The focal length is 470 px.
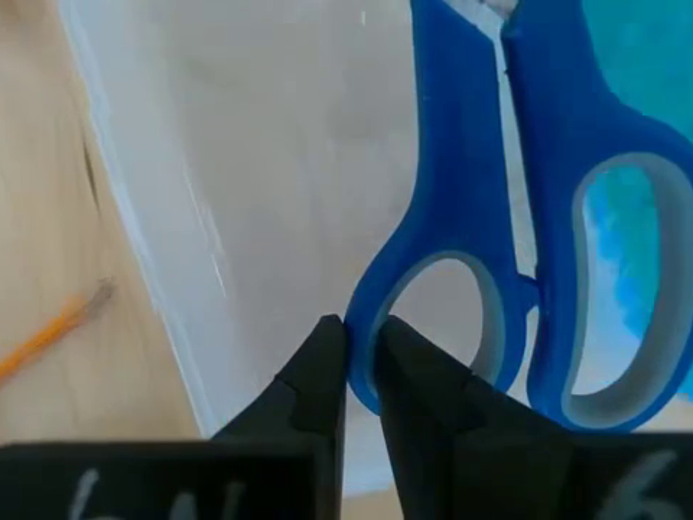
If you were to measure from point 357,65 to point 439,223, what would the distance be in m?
0.102

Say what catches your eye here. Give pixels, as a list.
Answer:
- blue-handled scissors (536,260)

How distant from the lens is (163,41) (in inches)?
7.08

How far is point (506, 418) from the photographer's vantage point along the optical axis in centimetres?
6.3

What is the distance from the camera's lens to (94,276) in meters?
0.196

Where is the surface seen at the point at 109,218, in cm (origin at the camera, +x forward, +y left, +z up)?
(19.2, 10.2, 1.8)

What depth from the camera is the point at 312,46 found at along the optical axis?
170mm

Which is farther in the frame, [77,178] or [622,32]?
[77,178]

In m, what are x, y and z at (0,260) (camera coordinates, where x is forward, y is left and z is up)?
(0.203, 0.161, 0.000)

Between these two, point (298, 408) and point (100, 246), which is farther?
point (100, 246)

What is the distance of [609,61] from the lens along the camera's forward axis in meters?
0.152

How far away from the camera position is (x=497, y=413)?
0.064m

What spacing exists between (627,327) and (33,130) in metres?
0.249

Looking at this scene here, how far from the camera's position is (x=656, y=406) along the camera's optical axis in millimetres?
104

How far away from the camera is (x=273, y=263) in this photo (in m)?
0.178

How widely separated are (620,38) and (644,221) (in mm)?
59

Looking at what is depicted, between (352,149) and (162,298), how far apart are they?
0.328 feet

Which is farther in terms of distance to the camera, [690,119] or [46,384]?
[46,384]
